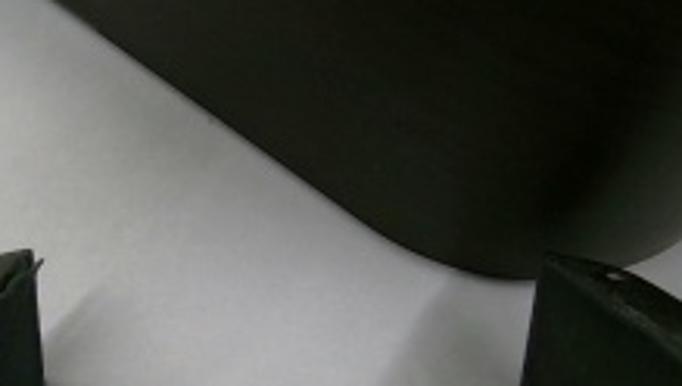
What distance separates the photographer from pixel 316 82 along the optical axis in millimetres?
106

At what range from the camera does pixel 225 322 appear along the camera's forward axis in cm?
10.7

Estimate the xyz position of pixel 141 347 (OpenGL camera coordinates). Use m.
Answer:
(-0.031, -0.024, -0.102)

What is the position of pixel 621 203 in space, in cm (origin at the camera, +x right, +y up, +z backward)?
(3.6, -0.2, -9.5)

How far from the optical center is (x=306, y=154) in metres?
0.12

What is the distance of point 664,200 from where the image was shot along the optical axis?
0.10 metres

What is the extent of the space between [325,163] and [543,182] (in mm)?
36

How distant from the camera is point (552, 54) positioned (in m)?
0.08

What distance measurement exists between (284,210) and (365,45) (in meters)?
0.04

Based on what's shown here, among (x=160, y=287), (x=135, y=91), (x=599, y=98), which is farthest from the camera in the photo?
(x=135, y=91)

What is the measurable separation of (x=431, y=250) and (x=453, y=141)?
0.085ft

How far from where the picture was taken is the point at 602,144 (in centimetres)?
9.1

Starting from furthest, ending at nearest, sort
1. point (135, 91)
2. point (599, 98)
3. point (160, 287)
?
point (135, 91) → point (160, 287) → point (599, 98)

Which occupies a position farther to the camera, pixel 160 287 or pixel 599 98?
pixel 160 287

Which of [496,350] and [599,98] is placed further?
[496,350]

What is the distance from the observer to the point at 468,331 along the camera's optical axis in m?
0.11

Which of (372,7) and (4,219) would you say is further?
(4,219)

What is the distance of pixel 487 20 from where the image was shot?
0.267 ft

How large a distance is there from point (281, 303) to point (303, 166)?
0.03 meters

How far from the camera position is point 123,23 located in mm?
129

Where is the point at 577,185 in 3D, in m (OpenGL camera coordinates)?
(0.031, 0.001, -0.097)

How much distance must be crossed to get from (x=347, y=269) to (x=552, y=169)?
0.04 meters
